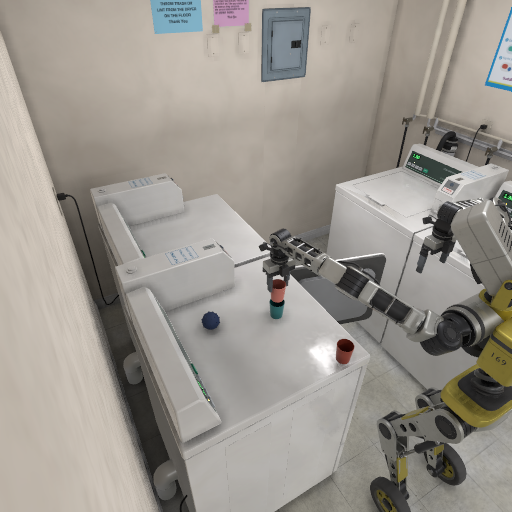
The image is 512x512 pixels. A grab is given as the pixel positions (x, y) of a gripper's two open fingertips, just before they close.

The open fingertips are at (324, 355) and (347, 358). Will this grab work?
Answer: No

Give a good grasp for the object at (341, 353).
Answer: [[330, 355], [357, 358]]

